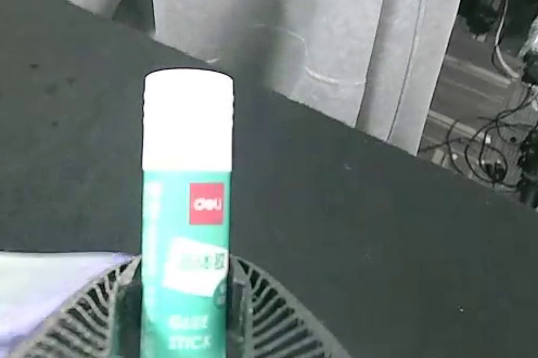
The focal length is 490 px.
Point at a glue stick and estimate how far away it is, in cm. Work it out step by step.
Position in the image: (187, 150)
Edges: (141, 260), (228, 261)
Apparent size = √((228 - 141)² + (261 - 260)²) = 87 px
Physical size ≈ 2.2 cm
Distance = focal length · physical size / apparent size = 490 · 2.2 / 87 = 12.4 cm
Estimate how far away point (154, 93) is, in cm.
12.5
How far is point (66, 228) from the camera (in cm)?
37.8
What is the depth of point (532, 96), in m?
1.434
